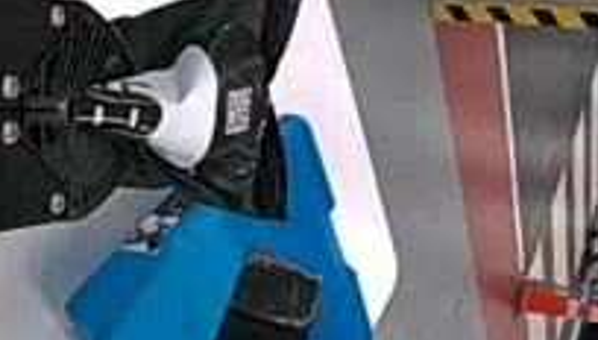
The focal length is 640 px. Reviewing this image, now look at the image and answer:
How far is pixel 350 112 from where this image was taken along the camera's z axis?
0.720 m

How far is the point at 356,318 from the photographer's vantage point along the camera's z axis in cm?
65.8

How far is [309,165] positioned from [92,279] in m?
0.189

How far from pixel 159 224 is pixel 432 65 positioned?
8.422ft

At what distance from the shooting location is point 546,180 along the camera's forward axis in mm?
5314

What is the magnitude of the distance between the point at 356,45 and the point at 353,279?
1.718 meters

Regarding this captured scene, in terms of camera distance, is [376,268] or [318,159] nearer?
[318,159]

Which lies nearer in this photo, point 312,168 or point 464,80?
point 312,168

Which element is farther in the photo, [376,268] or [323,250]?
[376,268]

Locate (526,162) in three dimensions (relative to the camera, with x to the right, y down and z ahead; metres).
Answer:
(1.694, -0.056, 4.650)

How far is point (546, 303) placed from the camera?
16.691 ft

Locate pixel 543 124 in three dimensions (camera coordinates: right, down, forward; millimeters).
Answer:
(1959, -364, 4954)

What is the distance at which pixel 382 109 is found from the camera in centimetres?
252.2

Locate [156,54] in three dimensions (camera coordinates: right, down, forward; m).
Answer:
(-0.077, -0.064, 0.346)

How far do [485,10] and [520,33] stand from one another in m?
1.563

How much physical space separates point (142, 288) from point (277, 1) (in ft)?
0.633

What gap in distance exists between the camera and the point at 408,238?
2979mm

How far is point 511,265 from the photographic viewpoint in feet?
15.582

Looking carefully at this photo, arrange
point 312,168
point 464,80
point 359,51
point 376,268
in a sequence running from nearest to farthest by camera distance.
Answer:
1. point 312,168
2. point 376,268
3. point 359,51
4. point 464,80

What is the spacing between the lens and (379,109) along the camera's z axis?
8.164ft

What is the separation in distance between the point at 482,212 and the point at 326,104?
133.99 inches

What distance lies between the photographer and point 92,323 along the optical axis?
398 mm

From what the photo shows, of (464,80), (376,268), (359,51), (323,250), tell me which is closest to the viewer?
(323,250)
